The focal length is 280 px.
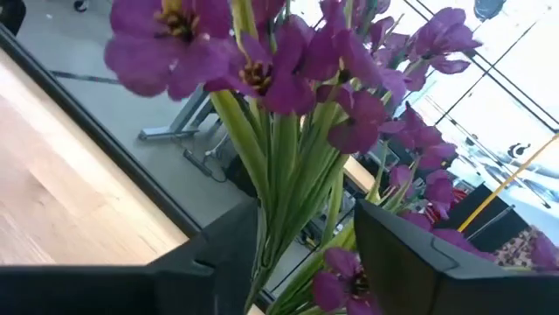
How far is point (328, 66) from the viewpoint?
0.091 meters

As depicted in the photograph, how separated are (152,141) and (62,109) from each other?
180.7 centimetres

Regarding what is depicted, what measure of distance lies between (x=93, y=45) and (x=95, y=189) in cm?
286.4

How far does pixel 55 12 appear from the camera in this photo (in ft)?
8.301

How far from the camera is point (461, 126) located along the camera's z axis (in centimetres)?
288.4

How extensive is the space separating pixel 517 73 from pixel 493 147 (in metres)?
0.804

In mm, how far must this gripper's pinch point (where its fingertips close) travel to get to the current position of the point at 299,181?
11

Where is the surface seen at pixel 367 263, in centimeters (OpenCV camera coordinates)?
(2.8, 3.4, 9.2)

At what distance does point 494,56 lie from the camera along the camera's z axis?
2.469 meters

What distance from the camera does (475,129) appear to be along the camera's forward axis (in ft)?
9.500

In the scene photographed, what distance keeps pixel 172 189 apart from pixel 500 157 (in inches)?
129.01

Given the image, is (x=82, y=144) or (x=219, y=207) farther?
(x=219, y=207)

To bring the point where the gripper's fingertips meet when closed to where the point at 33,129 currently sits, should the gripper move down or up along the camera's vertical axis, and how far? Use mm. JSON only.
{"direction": "up", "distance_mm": 58}

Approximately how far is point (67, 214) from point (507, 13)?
10.341 feet

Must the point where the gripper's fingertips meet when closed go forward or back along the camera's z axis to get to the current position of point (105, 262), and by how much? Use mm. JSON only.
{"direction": "forward", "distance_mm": 208}

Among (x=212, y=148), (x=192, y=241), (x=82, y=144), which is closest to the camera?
(x=192, y=241)

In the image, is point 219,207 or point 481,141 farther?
point 481,141

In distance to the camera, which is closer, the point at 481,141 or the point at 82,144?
the point at 82,144

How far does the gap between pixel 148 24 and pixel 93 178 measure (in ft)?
1.282

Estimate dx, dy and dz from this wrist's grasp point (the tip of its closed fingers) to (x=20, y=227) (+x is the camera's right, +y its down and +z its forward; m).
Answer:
(-0.270, 0.049, 0.170)

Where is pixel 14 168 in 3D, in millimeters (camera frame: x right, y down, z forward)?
(-303, 11, 319)

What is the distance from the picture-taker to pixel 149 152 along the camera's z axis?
6.588ft

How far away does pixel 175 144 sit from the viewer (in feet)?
7.634

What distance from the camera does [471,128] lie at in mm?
2896

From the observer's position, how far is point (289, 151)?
0.356 ft

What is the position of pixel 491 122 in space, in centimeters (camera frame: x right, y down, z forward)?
(212.2, -37.2, 282.3)

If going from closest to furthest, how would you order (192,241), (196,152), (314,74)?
1. (192,241)
2. (314,74)
3. (196,152)
